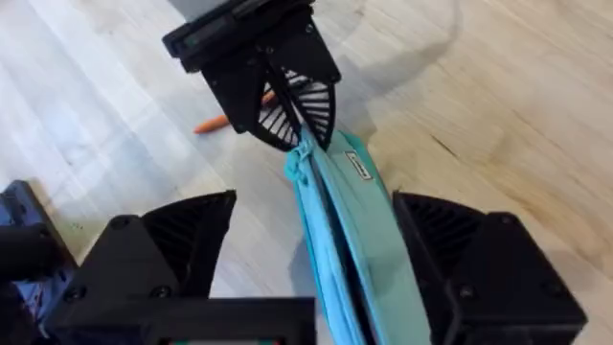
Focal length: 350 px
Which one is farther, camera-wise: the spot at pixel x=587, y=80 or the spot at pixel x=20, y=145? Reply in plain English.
It's the spot at pixel x=20, y=145.
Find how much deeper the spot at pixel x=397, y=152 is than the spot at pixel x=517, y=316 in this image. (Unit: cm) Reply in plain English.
That's about 24.8 cm.
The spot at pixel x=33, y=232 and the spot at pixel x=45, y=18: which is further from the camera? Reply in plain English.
The spot at pixel x=45, y=18 lies farther out.
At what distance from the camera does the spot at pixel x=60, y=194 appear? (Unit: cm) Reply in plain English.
Close to 43.9 cm.
